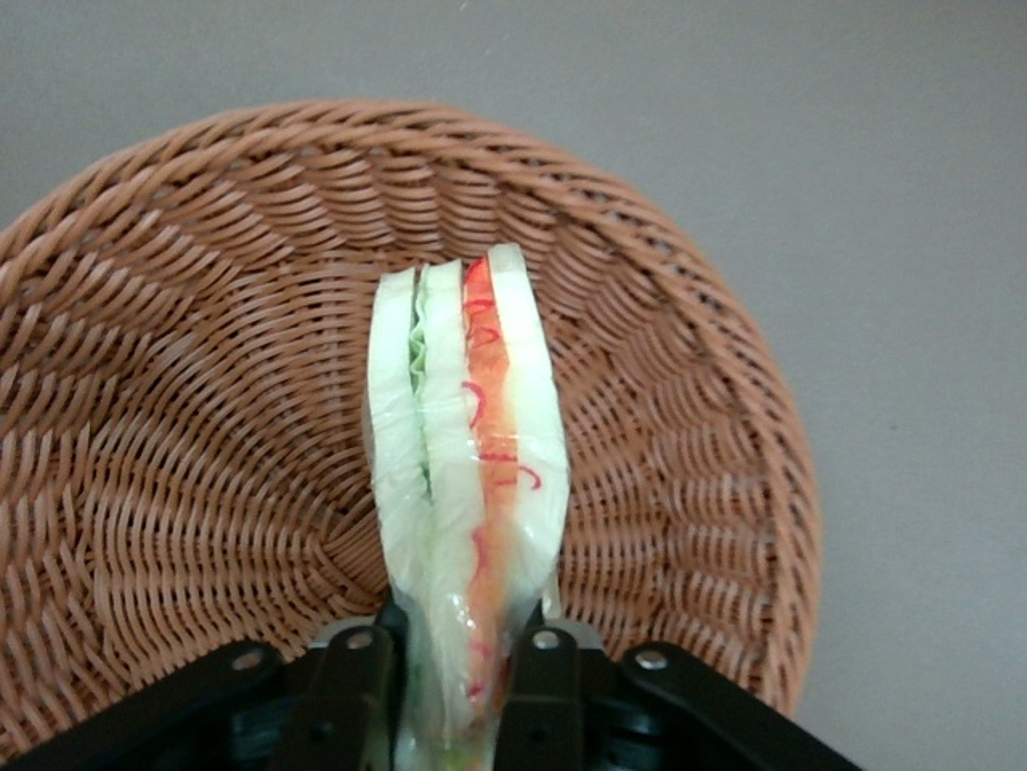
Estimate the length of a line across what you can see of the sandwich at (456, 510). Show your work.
Physical size ≈ 4.4 cm
Edge pixels: (378, 518), (568, 499)
Apparent size = sqrt((568 - 378)^2 + (518 - 499)^2) = 191 px
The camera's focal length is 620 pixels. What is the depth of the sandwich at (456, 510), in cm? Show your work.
Depth = focal length * physical size / apparent size = 620 * 4.4 / 191 = 14.3 cm
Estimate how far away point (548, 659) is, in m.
0.111
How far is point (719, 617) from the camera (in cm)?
21.9
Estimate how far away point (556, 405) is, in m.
0.153
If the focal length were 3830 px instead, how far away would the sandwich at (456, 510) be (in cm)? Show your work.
Depth = focal length * physical size / apparent size = 3830 * 4.4 / 191 = 88.2 cm
